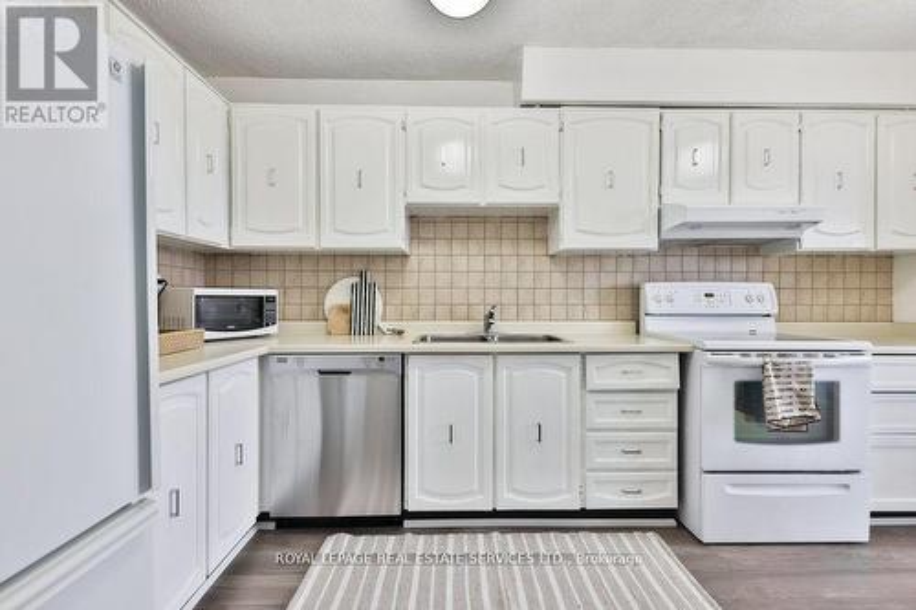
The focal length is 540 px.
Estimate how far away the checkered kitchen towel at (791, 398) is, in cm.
221.7
